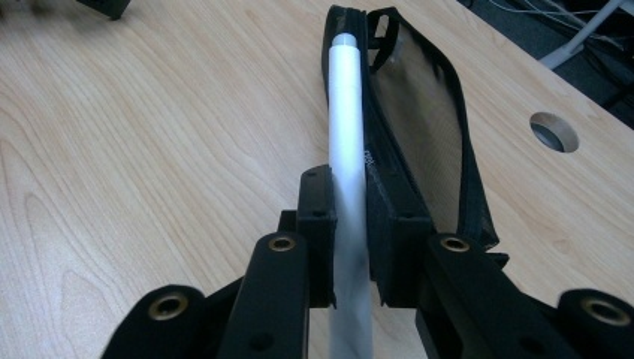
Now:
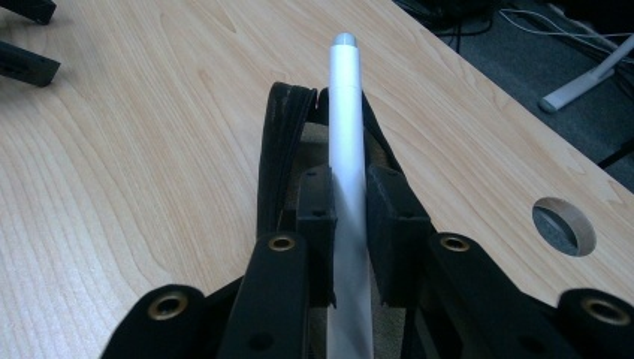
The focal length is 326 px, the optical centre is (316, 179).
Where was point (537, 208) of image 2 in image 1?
[533, 123]
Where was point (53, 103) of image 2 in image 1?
[127, 33]
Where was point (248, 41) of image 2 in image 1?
out of view
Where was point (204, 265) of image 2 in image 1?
[280, 153]
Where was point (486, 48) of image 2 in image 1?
hidden
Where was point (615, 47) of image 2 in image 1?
[583, 24]
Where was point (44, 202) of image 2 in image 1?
[141, 107]
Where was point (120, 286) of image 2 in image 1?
[217, 167]
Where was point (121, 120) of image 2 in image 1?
[189, 47]
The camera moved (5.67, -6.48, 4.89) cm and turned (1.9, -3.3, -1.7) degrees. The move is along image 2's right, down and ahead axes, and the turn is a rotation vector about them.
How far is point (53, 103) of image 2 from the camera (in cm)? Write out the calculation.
In image 1: (127, 33)
Lens distortion: small
With the camera's turn undone = (127, 33) rotated by (-1.9, 3.3, 1.7) degrees = (158, 45)
Shift in x = 158 - 53 = 105 px
Pixels from centre = 158 - 316 = -158 px
Depth = (focal length × move right - pixels from centre × move ahead) / shift = (326 × 5.67 - (-158) × 4.89) / 105 = (1848.42 - (-772.62)) / 105 = 2621.04 / 105 = 25.0 cm
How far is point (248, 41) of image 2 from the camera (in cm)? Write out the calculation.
In image 1: out of view, so can't triangulate
Depth ≈ 31.6 cm
